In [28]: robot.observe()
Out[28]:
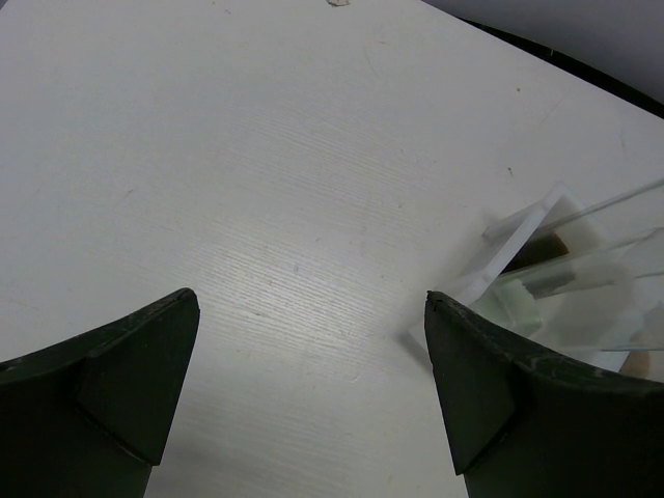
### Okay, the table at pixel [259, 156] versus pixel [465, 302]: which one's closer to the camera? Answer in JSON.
{"answer": "pixel [465, 302]"}

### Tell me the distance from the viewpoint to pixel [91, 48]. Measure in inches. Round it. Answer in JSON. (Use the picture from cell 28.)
{"answer_in": 14}

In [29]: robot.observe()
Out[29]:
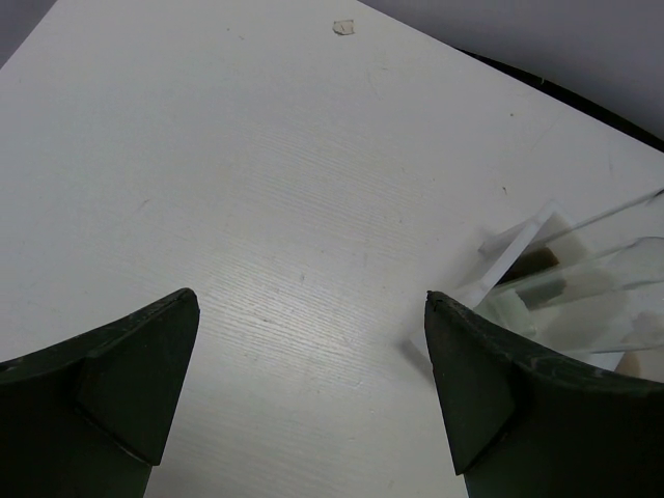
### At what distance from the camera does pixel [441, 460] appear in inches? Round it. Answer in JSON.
{"answer_in": 14}

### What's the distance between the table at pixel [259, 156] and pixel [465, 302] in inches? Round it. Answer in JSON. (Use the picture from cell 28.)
{"answer_in": 9}

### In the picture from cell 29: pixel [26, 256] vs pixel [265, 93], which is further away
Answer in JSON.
{"answer": "pixel [265, 93]"}

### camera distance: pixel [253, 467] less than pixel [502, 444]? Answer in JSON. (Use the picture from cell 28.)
{"answer": false}

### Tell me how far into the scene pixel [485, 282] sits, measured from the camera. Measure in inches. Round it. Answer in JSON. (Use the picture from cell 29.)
{"answer_in": 13}

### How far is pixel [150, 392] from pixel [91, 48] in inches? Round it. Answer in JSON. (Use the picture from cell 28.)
{"answer_in": 15}

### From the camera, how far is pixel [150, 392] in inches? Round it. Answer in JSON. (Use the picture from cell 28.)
{"answer_in": 4}

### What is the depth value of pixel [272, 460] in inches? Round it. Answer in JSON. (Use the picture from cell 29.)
{"answer_in": 13}

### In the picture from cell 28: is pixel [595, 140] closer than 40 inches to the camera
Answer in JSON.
{"answer": true}

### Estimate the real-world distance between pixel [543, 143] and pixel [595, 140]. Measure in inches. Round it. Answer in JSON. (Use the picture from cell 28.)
{"answer_in": 3}

